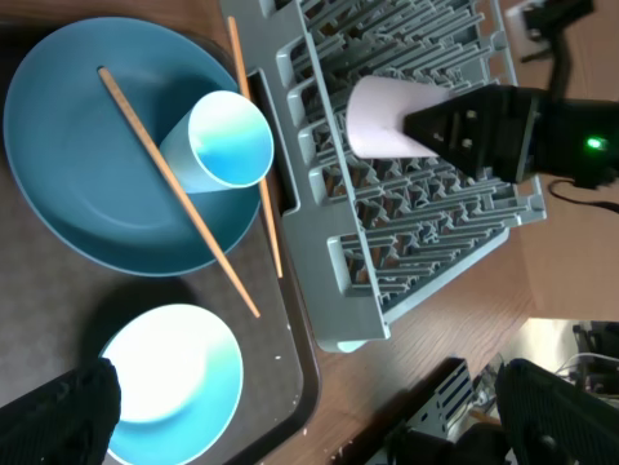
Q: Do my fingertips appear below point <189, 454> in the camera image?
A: No.
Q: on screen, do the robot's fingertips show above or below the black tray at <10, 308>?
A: The robot's fingertips appear below the black tray at <10, 308> in the 2D image.
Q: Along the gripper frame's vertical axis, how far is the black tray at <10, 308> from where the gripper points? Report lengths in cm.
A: Go 10.3 centimeters down.
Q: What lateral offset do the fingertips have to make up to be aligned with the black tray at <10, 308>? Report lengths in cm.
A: Estimate: 20.8 centimeters to the left.
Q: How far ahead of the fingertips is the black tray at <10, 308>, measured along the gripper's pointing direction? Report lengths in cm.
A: The black tray at <10, 308>: 16.7 centimeters.
